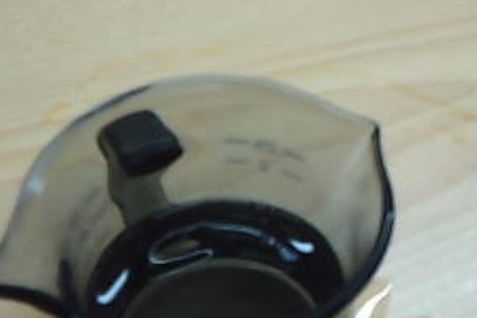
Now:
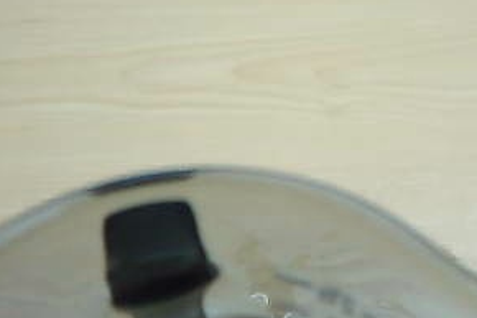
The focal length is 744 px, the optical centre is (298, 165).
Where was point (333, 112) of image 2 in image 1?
out of view
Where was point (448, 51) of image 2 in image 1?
out of view
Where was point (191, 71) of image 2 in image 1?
out of view
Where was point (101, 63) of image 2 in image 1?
out of view
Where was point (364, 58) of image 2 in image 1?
out of view
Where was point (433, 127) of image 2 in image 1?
out of view
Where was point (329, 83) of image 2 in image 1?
out of view
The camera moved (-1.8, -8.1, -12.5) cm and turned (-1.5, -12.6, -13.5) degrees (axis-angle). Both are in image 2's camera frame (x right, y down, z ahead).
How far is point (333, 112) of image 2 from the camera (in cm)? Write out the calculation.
Match in image 1: out of view, so can't triangulate
Estimated depth ≈ 42.6 cm
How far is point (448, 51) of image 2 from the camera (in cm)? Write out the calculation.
Match in image 1: out of view, so can't triangulate
Estimated depth ≈ 46.6 cm
